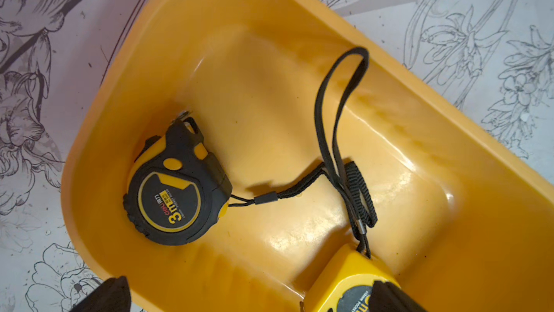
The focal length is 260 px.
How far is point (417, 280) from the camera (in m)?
0.190
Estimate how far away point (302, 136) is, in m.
0.182
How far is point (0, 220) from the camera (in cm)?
20.6
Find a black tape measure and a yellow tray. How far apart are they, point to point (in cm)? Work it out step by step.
Black tape measure: pixel (179, 188), depth ≈ 15.5 cm
Yellow tray: pixel (233, 46), depth ≈ 17.4 cm
Gap in the image plane ≈ 9.1 cm
Depth gap = 17.4 - 15.5 = 1.9 cm
Distance = sqrt(gap in the image plane^2 + depth gap^2) = sqrt(9.1^2 + 1.9^2) = 9.3 cm
